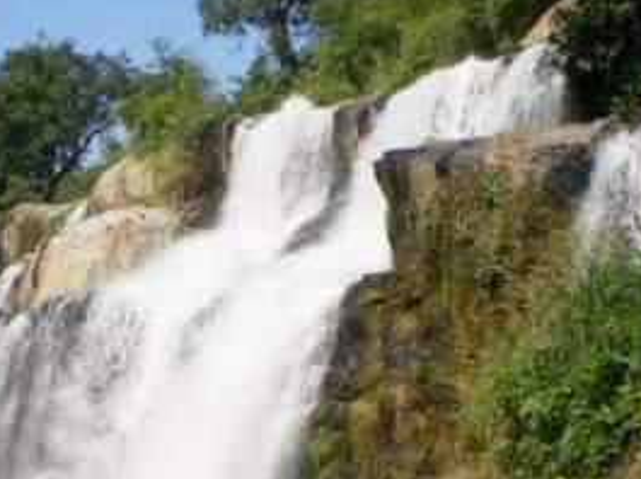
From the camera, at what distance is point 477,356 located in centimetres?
1484

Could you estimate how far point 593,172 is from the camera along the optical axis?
15817mm

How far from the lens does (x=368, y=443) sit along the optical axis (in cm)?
1539

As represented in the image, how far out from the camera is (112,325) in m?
20.2

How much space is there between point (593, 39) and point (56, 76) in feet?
129

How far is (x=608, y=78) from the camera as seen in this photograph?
12.9 m

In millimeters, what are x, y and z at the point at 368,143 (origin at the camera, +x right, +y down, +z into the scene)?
(778, -1557, 24215)

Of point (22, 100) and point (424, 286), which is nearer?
point (424, 286)

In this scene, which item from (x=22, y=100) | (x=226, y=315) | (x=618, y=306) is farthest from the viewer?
(x=22, y=100)

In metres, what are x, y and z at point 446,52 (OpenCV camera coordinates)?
(2.37, -3.56, 28.42)

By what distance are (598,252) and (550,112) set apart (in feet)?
25.6

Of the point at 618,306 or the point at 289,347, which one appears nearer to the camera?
the point at 618,306

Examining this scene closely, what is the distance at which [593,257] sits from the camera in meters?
13.1

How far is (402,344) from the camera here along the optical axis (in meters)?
15.8

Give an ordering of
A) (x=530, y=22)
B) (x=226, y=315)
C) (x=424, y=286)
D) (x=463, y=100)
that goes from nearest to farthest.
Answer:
(x=424, y=286) → (x=226, y=315) → (x=463, y=100) → (x=530, y=22)

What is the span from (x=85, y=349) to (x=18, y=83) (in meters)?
30.5

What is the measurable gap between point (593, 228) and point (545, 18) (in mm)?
11416

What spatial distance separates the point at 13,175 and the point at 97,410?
97.8 ft

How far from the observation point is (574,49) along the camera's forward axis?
42.4ft

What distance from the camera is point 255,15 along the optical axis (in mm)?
43350

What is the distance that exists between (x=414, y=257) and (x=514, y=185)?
133cm

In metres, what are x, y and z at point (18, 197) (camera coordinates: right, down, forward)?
(-9.59, -1.36, 45.94)

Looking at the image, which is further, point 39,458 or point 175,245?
point 175,245
